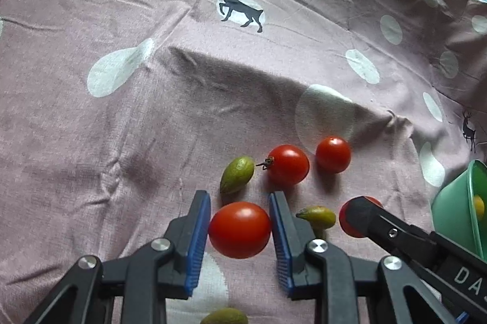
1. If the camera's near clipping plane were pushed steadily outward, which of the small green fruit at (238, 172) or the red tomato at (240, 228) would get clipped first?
the red tomato
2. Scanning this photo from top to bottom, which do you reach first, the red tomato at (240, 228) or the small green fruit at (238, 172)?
the small green fruit
